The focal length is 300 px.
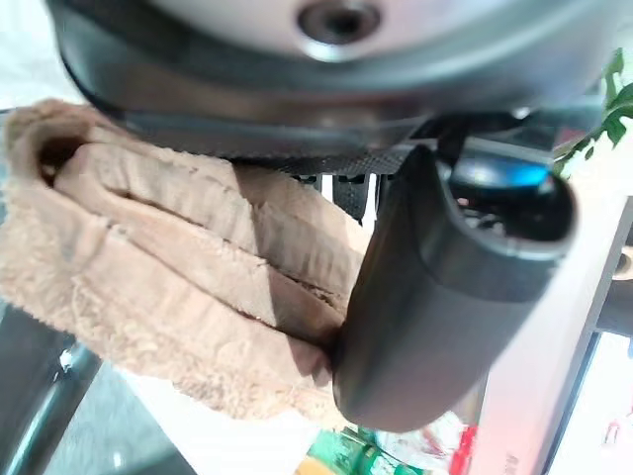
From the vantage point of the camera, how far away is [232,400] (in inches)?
3.32

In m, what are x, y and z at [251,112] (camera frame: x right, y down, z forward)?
(-0.014, -0.024, 0.051)

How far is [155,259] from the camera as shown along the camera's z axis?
0.254 feet

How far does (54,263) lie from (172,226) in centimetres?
3.3

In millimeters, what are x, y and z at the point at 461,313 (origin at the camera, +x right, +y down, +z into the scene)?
(27, 13, 62)

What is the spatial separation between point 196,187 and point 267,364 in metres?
0.050

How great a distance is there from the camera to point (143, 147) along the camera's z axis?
0.075 m

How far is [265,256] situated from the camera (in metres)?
0.080

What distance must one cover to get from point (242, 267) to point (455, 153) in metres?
0.056

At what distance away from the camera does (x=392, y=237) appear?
65mm

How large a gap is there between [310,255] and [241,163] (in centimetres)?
3.1

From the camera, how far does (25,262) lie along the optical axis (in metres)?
0.076

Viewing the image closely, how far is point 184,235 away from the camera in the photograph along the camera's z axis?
3.02 inches

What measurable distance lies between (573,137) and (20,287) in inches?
5.20

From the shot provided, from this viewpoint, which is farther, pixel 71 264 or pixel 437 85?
pixel 71 264

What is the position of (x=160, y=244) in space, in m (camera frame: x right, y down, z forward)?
(-0.044, -0.002, 0.077)

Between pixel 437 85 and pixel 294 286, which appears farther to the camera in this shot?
pixel 294 286

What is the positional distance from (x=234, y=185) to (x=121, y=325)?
0.049 metres

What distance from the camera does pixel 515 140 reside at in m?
0.054

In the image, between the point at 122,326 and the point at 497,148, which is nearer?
the point at 497,148

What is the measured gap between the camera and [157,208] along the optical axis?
0.077 m
